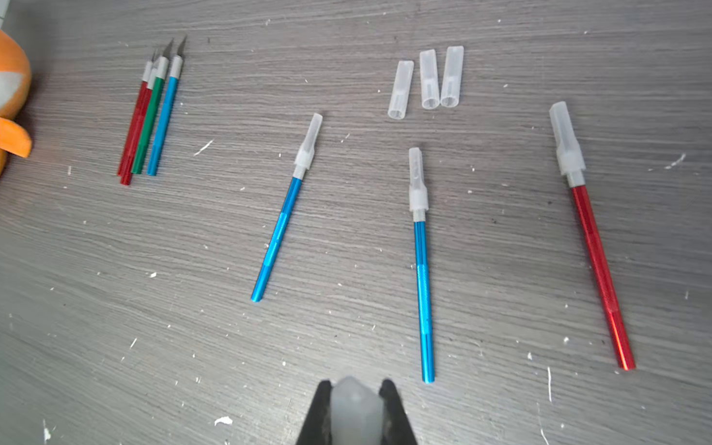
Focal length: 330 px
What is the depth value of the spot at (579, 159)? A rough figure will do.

Somewhere near 19cm.

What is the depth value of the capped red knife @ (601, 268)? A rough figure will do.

Somewhere near 18cm.

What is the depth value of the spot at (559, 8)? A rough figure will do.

Somewhere near 21cm.

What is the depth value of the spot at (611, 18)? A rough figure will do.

Somewhere near 20cm.

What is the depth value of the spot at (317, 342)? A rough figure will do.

Somewhere near 24cm.

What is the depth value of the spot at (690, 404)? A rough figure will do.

Somewhere near 17cm.

